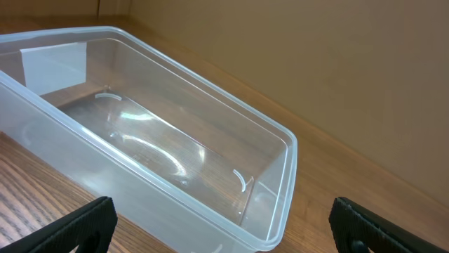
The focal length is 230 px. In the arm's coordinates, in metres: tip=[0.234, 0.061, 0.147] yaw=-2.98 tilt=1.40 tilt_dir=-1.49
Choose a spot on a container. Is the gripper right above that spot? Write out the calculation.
Container: pixel (147, 134)
Spot straight below the gripper: below the picture
Gap right in the picture ≈ -0.054 m
Gap up in the picture ≈ 0.208 m
Picture right, in the arm's axes = (cos(yaw), sin(yaw)) = (cos(-2.98), sin(-2.98)) = (-0.987, -0.161)
Picture up, in the arm's axes = (-sin(yaw), cos(yaw)) = (0.161, -0.987)
Move = gap right × picture right + gap up × picture up = -0.054 × (-0.987, -0.161) + 0.208 × (0.161, -0.987) = (0.087, -0.197) m
New position = tip + move = (0.234, 0.061) + (0.087, -0.197) = (0.321, -0.136) m
Length of the move = √(0.087² + (-0.197)²) = 0.215 m
Lined up (within 0.02 m)? 0.215 ≥ 0.02, so no
